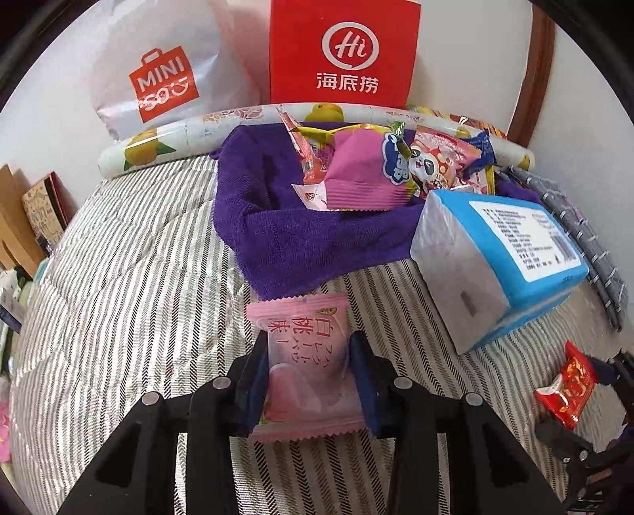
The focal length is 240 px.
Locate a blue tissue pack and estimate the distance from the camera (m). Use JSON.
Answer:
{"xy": [511, 254], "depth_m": 0.097}

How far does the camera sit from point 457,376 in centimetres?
11.3

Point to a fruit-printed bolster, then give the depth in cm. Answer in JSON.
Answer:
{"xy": [190, 135], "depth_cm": 24.2}

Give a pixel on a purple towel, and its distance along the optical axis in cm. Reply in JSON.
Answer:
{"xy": [301, 238], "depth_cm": 13.1}

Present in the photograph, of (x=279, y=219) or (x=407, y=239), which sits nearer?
(x=279, y=219)

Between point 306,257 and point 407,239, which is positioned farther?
point 407,239

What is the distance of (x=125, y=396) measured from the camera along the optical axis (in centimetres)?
9.4

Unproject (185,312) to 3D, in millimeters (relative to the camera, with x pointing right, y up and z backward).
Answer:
(-78, -23, -135)

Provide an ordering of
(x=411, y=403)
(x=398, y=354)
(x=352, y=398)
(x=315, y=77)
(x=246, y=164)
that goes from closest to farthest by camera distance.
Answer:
(x=411, y=403) → (x=352, y=398) → (x=398, y=354) → (x=246, y=164) → (x=315, y=77)

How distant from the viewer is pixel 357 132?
4.74 inches

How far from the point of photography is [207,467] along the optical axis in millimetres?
41

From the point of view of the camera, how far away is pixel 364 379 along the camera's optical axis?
3.27 inches

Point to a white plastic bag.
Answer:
(163, 75)

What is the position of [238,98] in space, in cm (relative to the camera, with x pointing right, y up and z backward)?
(-10.5, 25.1, -26.7)

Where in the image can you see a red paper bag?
(343,52)

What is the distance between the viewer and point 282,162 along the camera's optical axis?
0.800ft

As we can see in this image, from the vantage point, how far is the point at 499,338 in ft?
0.420

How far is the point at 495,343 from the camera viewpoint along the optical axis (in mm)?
126

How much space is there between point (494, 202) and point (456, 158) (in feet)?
0.331

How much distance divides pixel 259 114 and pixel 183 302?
244 mm

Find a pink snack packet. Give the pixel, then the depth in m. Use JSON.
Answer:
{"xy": [307, 369], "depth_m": 0.105}

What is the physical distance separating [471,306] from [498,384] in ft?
0.197

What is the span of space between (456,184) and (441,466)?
250 millimetres
